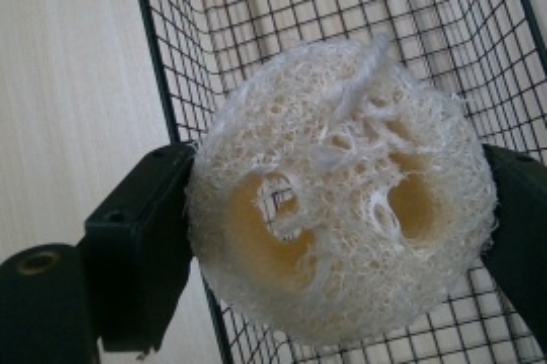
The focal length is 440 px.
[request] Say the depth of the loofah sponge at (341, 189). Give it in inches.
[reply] Roughly 2.8in.
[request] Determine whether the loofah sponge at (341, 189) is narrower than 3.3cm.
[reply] No.
